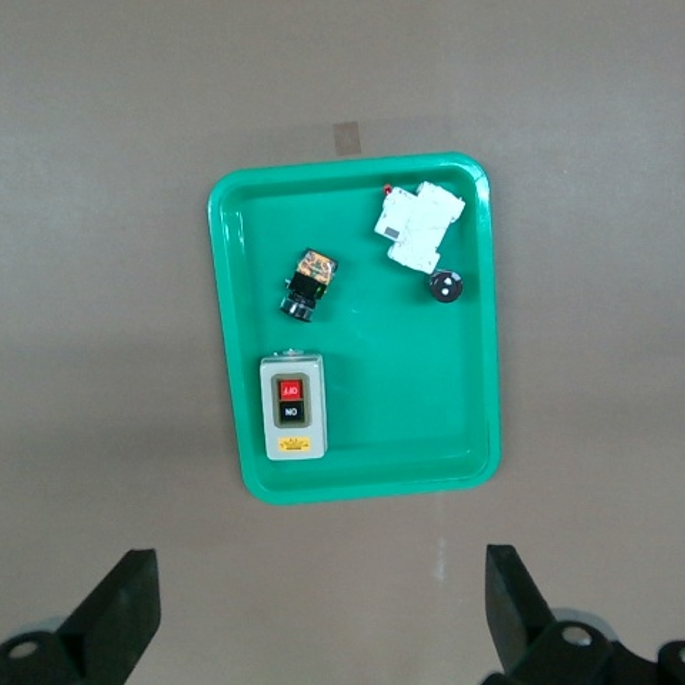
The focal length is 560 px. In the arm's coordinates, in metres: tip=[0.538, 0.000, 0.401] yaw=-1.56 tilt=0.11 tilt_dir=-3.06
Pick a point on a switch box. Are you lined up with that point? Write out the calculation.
Switch box: pixel (290, 374)
Spot straight below the gripper: (346, 331)
Error right in the image ≈ -0.051 m
Error up in the image ≈ -0.031 m
Image right, in the arm's axes = (cos(yaw), sin(yaw)) = (cos(-1.56), sin(-1.56)) = (0.011, -1.000)
Image up, in the arm's axes = (-sin(yaw), cos(yaw)) = (1.000, 0.011)
Move = error right × image right + error up × image up = -0.051 × (0.011, -1.000) + (-0.031) × (1.000, 0.011) = (-0.032, 0.051) m
New position = tip + move = (0.538, 0.000) + (-0.032, 0.051) = (0.506, 0.051) m
Length of the move = √((-0.032)² + 0.051²) = 0.060 m
Lined up (within 0.02 m)? 0.060 ≥ 0.02, so no
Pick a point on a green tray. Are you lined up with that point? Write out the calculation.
Green tray: pixel (410, 360)
Spot straight below the gripper: (346, 331)
Error right in the image ≈ 0.065 m
Error up in the image ≈ -0.032 m
Image right, in the arm's axes = (cos(yaw), sin(yaw)) = (cos(-1.56), sin(-1.56)) = (0.011, -1.000)
Image up, in the arm's axes = (-sin(yaw), cos(yaw)) = (1.000, 0.011)
Move = error right × image right + error up × image up = 0.065 × (0.011, -1.000) + (-0.032) × (1.000, 0.011) = (-0.031, -0.065) m
New position = tip + move = (0.538, 0.000) + (-0.031, -0.065) = (0.507, -0.065) m
Length of the move = √((-0.031)² + (-0.065)²) = 0.072 m
Lined up (within 0.02 m)? 0.072 ≥ 0.02, so no
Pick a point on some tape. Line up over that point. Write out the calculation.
Tape: pixel (347, 139)
Spot straight below the gripper: (346, 331)
Error right in the image ≈ 0.005 m
Error up in the image ≈ 0.185 m
Image right, in the arm's axes = (cos(yaw), sin(yaw)) = (cos(-1.56), sin(-1.56)) = (0.011, -1.000)
Image up, in the arm's axes = (-sin(yaw), cos(yaw)) = (1.000, 0.011)
Move = error right × image right + error up × image up = 0.005 × (0.011, -1.000) + 0.185 × (1.000, 0.011) = (0.185, -0.003) m
New position = tip + move = (0.538, 0.000) + (0.185, -0.003) = (0.723, -0.003) m
Length of the move = √(0.185² + (-0.003)²) = 0.185 m
Lined up already (within 0.02 m)? 0.185 ≥ 0.02, so no
